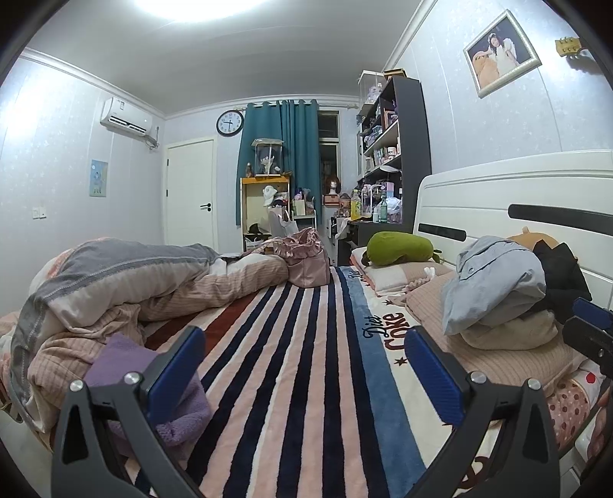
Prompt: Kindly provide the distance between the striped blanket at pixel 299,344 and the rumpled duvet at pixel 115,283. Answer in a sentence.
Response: That's roughly 51.2 centimetres.

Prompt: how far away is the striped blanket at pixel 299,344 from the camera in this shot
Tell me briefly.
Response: 62.8 centimetres or so.

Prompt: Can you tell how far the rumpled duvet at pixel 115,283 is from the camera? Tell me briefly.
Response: 41.7 centimetres from the camera.

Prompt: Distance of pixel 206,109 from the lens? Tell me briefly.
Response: Somewhere near 284.4 centimetres.

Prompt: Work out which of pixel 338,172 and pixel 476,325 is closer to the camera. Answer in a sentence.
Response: Pixel 476,325 is nearer the lens.

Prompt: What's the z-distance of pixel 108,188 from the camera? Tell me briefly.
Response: Looks like 194.2 centimetres.

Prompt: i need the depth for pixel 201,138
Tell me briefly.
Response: 294.5 centimetres.

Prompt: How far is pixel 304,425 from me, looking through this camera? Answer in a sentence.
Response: I'd say 33.7 centimetres.

